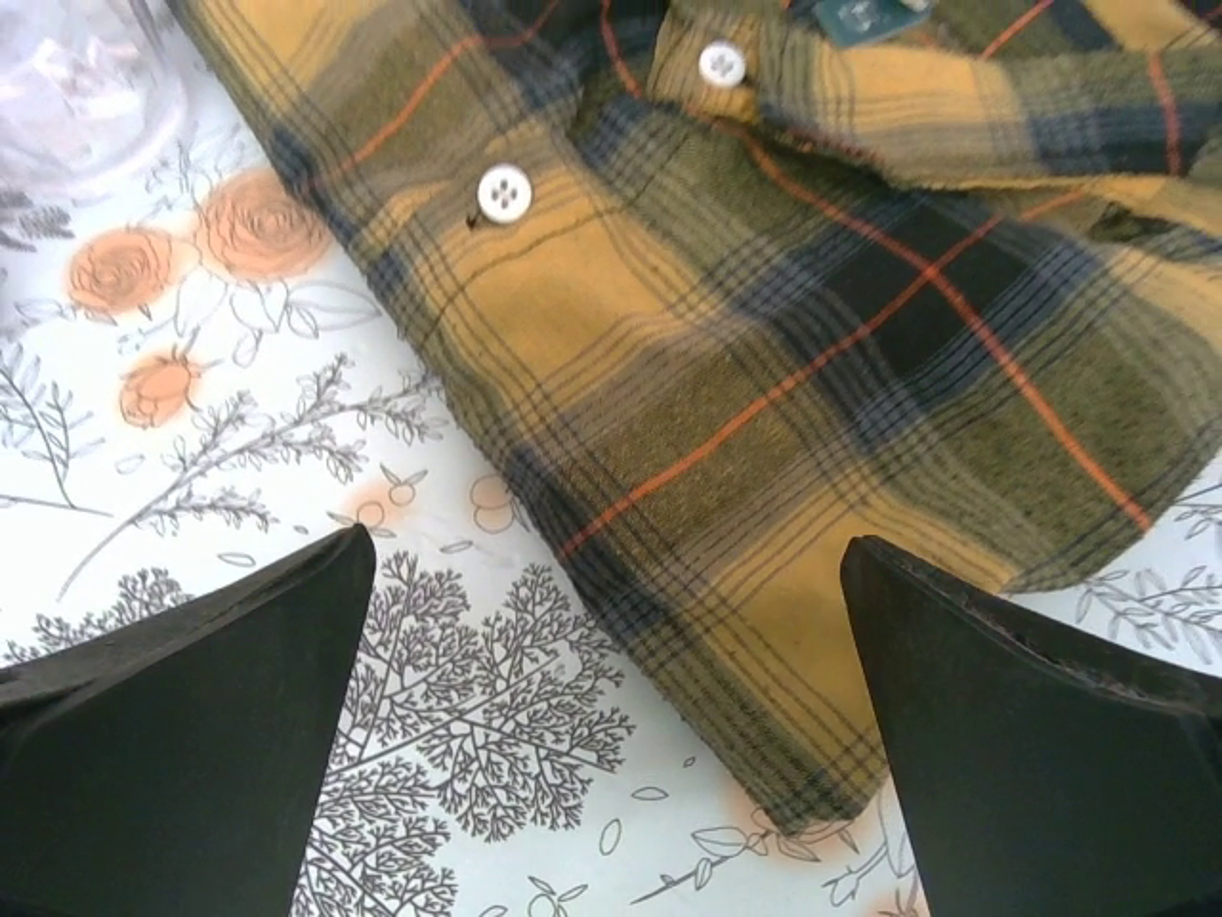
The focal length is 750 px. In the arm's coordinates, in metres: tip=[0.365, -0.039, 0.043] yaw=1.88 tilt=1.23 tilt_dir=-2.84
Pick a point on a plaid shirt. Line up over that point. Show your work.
Plaid shirt: pixel (860, 383)
Where the gripper would land: (606, 564)
Offset right in the image ≈ 0.055 m
Offset up in the image ≈ 0.038 m
Image right, in the arm's axes = (cos(yaw), sin(yaw)) = (cos(1.88), sin(1.88)) = (-0.304, 0.953)
Image up, in the arm's axes = (-sin(yaw), cos(yaw)) = (-0.953, -0.304)
Move = offset right × image right + offset up × image up = 0.055 × (-0.304, 0.953) + 0.038 × (-0.953, -0.304) = (-0.053, 0.041) m
Goal = tip + move = (0.365, -0.039) + (-0.053, 0.041) = (0.312, 0.002) m
Length of the move = √((-0.053)² + 0.041²) = 0.067 m
Already lined up (within 0.02 m)? 0.067 ≥ 0.02, so no
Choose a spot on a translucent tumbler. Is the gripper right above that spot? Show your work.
Translucent tumbler: pixel (86, 77)
Where the gripper would land: (606, 564)
Offset right in the image ≈ -0.160 m
Offset up in the image ≈ 0.152 m
Image right, in the arm's axes = (cos(yaw), sin(yaw)) = (cos(1.88), sin(1.88)) = (-0.304, 0.953)
Image up, in the arm's axes = (-sin(yaw), cos(yaw)) = (-0.953, -0.304)
Move = offset right × image right + offset up × image up = -0.160 × (-0.304, 0.953) + 0.152 × (-0.953, -0.304) = (-0.096, -0.199) m
Goal = tip + move = (0.365, -0.039) + (-0.096, -0.199) = (0.269, -0.238) m
Length of the move = √((-0.096)² + (-0.199)²) = 0.221 m
Lined up (within 0.02 m)? 0.221 ≥ 0.02, so no
